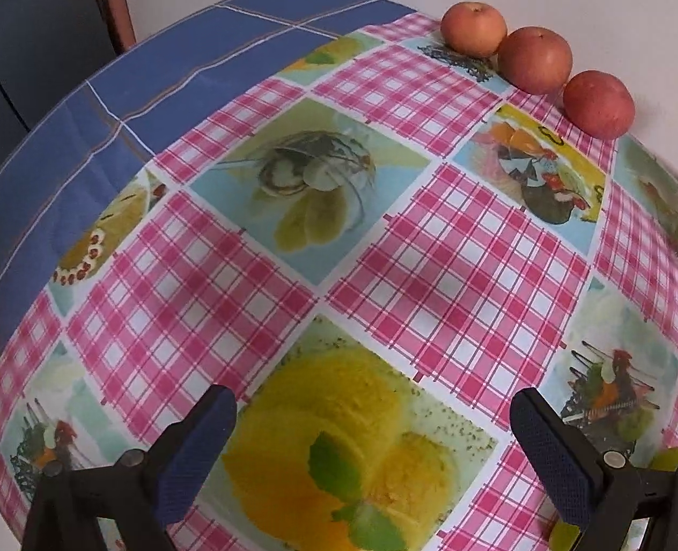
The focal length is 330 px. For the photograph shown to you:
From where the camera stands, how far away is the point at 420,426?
0.143 metres

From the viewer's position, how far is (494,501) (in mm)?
125

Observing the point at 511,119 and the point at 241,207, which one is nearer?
the point at 241,207

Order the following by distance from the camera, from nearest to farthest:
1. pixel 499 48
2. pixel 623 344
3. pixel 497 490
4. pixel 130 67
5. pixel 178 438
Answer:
pixel 178 438, pixel 497 490, pixel 623 344, pixel 499 48, pixel 130 67

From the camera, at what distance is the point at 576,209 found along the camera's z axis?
0.631 feet

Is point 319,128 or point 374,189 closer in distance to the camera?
point 374,189

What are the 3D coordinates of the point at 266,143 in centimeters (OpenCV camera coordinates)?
(-5.2, -9.2, 21.4)

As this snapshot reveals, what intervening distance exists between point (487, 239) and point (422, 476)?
0.138 m

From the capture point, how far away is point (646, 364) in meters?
0.145

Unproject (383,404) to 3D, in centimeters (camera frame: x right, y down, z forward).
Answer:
(2.0, 6.2, 14.8)

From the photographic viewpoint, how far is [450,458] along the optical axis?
136 mm

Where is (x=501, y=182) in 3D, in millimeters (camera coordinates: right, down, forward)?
(109, -65, 199)

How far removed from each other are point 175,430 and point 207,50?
14.76 inches

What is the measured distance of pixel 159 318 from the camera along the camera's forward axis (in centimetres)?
16.3

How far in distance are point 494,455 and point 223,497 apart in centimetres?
13.8

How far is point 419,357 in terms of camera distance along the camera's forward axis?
0.157 metres

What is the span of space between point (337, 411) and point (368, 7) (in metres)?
0.464

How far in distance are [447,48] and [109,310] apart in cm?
39.0

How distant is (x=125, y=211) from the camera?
19.3cm

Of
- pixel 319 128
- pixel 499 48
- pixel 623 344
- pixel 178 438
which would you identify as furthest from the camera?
pixel 499 48

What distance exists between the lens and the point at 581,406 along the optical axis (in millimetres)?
142

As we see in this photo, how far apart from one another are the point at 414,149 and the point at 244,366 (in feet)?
0.565

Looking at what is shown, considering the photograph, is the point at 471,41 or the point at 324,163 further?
the point at 471,41
